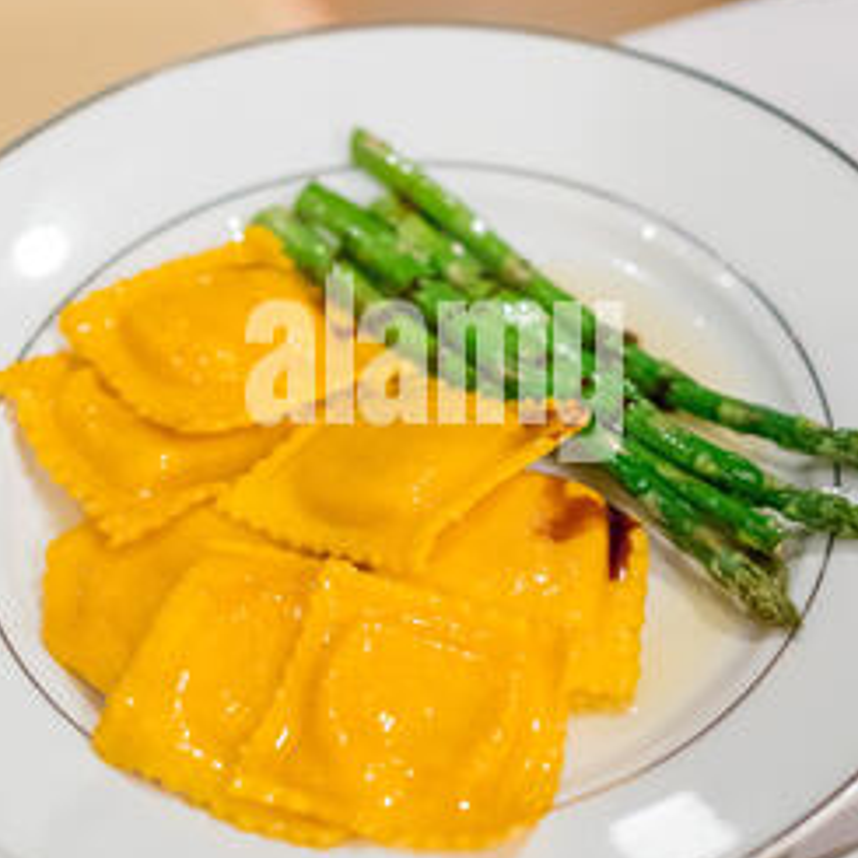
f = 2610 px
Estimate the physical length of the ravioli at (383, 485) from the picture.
78 millimetres
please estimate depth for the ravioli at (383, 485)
591 millimetres
